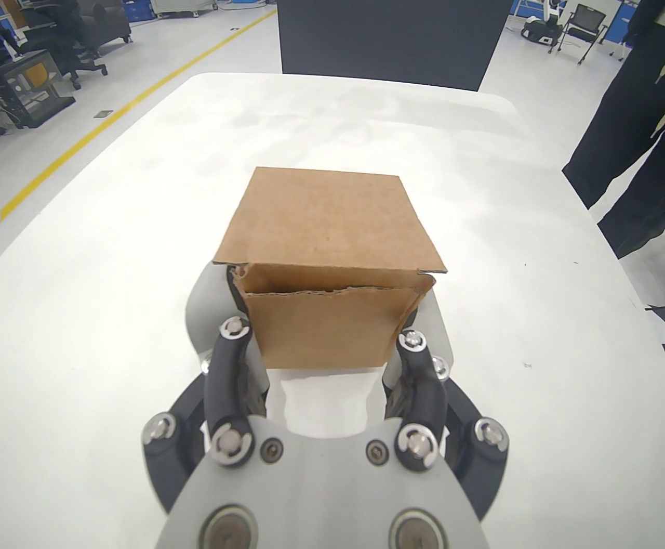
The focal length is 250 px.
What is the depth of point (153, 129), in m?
0.34
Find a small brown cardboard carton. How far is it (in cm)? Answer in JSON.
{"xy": [333, 256], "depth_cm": 9.0}
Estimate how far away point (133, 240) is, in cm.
22.6
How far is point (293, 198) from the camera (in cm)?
11.7
